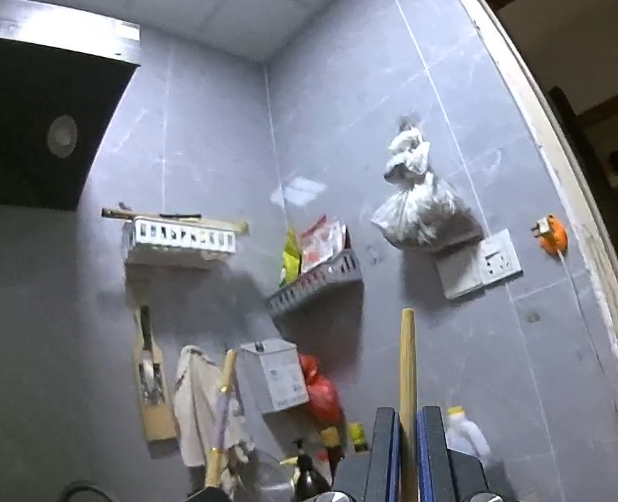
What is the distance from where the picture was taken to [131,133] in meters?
1.057

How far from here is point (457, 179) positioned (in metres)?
0.843

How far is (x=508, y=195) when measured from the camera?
74.9cm

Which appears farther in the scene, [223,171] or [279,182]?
[279,182]

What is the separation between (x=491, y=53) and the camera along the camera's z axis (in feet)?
2.655

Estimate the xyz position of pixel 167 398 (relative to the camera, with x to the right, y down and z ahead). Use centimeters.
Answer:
(-30.9, 29.2, 82.7)

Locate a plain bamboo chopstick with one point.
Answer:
(408,373)

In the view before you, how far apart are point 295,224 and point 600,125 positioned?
1.597 meters

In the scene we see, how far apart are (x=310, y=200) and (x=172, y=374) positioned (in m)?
0.601

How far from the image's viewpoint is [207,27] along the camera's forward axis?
1.335 meters

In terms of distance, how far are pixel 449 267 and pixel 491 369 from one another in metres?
0.221

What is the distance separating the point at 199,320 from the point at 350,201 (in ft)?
1.542

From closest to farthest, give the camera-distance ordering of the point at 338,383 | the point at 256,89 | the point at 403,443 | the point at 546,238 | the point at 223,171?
the point at 403,443
the point at 546,238
the point at 338,383
the point at 223,171
the point at 256,89

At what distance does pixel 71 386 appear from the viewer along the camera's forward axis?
28.49 inches

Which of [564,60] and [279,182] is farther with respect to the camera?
[564,60]

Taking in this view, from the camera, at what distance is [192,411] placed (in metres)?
0.816

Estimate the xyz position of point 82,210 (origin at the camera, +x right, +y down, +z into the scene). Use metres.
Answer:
(-0.531, -0.108, 0.893)

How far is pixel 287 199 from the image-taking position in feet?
4.236
